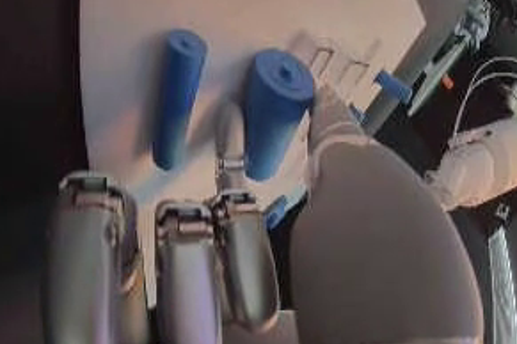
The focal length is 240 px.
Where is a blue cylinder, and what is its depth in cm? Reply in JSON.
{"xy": [185, 57], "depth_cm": 7.1}
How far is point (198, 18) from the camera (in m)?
0.079
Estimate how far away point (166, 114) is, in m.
0.083
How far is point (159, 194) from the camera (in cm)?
13.4
